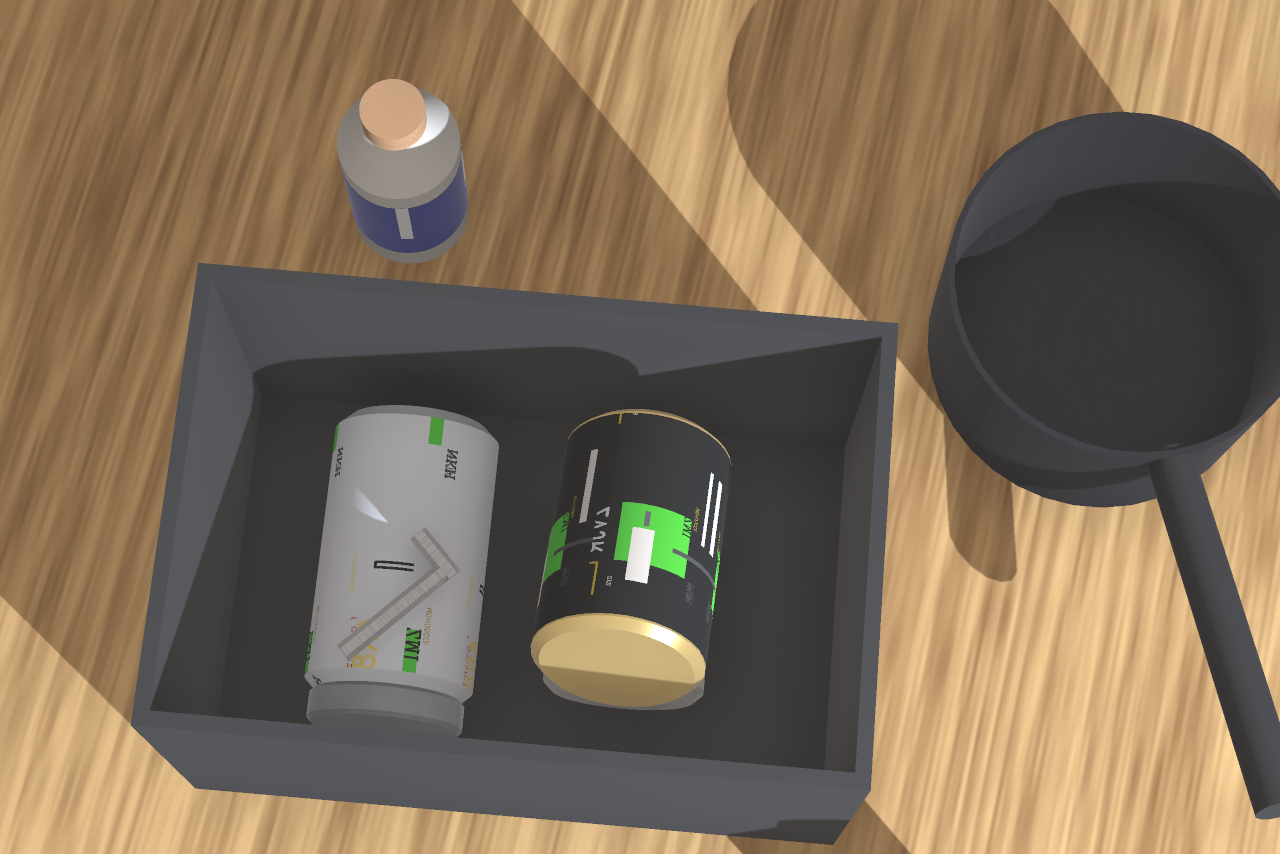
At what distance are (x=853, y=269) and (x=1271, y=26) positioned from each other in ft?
0.848

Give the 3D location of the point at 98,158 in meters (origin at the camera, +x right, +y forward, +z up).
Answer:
(-0.274, 1.266, 0.136)

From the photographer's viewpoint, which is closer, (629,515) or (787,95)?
(629,515)

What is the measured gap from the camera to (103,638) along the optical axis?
1195 millimetres

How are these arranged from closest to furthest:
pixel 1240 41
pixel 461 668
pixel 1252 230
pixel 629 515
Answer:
pixel 629 515 → pixel 461 668 → pixel 1252 230 → pixel 1240 41

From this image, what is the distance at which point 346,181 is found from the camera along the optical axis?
1188 millimetres

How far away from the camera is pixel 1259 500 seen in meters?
1.224

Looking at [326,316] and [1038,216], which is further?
[1038,216]

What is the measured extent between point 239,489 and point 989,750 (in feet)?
1.233

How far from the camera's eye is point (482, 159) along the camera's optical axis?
126.9 cm

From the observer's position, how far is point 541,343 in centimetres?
111.3

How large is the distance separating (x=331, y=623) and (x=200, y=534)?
0.075 metres

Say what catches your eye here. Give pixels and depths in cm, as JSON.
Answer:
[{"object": "jar", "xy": [378, 561], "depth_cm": 112.7}, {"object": "pot", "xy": [1125, 350], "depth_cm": 124.1}]

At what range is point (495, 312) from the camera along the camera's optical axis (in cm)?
107.8

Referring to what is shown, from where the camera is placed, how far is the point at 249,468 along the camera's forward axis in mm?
1209

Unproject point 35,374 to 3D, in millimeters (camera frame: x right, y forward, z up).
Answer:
(-297, 1233, 26)

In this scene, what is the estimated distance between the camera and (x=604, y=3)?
51.00 inches

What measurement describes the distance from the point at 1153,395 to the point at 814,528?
18.2 cm
